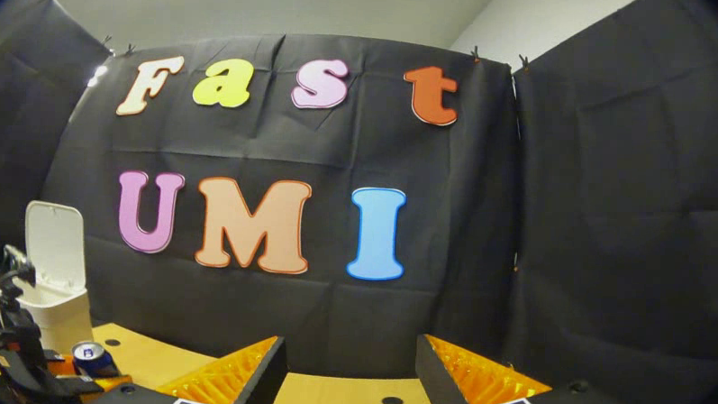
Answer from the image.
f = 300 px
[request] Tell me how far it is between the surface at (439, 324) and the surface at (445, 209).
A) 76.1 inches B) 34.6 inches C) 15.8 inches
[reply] C)
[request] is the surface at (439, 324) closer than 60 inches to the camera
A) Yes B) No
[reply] A)
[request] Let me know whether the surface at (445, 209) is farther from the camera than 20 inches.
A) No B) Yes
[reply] B)
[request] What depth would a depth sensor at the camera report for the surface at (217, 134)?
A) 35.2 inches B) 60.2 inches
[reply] A)
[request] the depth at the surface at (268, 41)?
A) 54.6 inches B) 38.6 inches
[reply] B)
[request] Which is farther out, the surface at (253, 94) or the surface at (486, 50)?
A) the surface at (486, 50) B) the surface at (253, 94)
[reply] A)
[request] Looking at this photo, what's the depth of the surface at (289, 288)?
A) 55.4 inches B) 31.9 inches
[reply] B)
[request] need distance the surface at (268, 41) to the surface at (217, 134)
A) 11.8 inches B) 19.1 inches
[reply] B)
